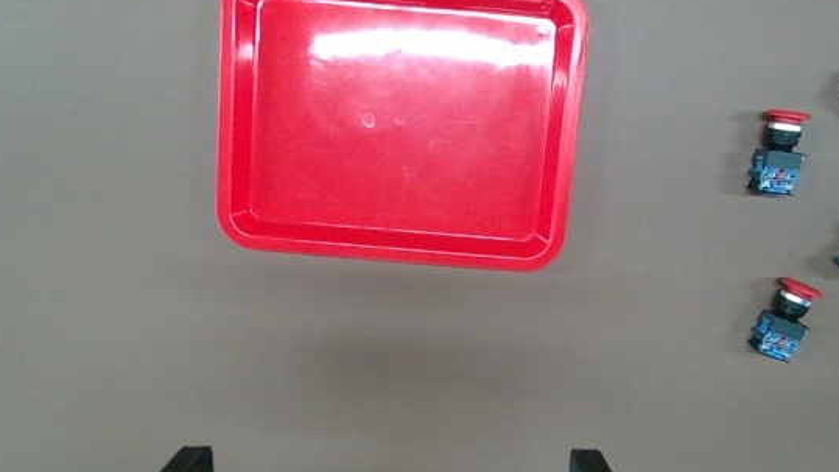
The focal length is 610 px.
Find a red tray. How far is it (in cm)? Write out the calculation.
Pixel: (400, 103)
Endpoints: (220, 101), (574, 130)
Span in the image = √((574 - 220)² + (130 - 101)²) = 355 px
Actual span ≈ 32.9 cm
Distance = focal length · actual span / span in the image = 610 · 32.9 / 355 = 56.5 cm
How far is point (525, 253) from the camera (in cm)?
58.3
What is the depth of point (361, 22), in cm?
56.8
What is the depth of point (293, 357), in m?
0.625
